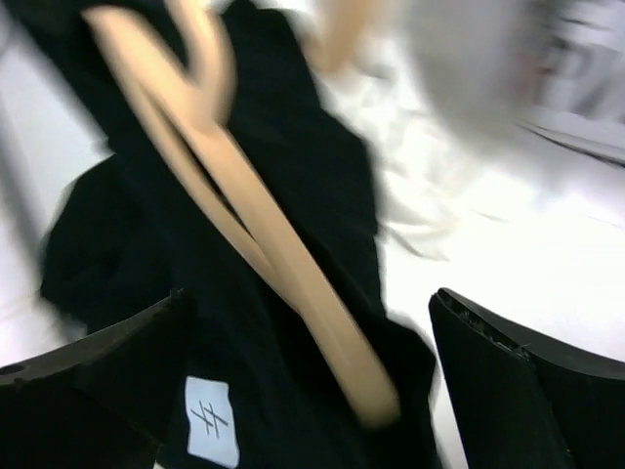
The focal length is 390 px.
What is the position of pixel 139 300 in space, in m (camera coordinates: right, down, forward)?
(-0.141, 0.050, 0.303)

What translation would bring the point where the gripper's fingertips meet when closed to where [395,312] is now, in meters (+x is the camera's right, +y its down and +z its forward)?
(0.074, 0.047, 0.209)

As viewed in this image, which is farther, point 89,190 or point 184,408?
point 89,190

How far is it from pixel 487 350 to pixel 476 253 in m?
0.285

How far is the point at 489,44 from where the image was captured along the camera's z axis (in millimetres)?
325

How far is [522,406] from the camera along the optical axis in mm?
83

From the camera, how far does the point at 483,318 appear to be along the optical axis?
10.8cm

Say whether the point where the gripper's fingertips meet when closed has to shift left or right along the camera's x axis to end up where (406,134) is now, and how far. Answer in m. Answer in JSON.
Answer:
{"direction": "right", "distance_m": 0.083}

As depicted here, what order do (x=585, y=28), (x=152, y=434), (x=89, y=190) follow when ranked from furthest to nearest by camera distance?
(x=89, y=190) → (x=585, y=28) → (x=152, y=434)

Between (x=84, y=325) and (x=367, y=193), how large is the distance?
26.5 centimetres

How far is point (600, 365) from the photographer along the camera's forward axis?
74 millimetres

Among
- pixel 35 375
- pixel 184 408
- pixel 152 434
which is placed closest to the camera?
pixel 35 375

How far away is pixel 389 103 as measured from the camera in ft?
1.181

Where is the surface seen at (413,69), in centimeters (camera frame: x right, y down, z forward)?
(9.0, -15.7, 35.8)

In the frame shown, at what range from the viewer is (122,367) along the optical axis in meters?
0.092

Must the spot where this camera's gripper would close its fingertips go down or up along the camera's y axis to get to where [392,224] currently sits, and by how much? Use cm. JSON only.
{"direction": "up", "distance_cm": 3.5}

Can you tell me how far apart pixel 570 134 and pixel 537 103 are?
0.105 feet

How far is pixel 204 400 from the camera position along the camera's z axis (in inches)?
9.54

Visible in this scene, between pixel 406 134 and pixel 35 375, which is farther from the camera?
pixel 406 134

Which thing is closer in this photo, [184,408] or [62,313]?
[184,408]

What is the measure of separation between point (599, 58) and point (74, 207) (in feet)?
1.247

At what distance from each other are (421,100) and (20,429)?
0.364m

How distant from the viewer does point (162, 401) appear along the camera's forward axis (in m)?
0.115

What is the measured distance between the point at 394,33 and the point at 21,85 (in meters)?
0.373

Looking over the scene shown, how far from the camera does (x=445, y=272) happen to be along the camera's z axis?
14.23 inches

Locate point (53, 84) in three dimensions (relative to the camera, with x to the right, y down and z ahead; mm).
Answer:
(-266, -154, 383)

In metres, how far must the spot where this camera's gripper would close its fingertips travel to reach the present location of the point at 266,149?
0.176
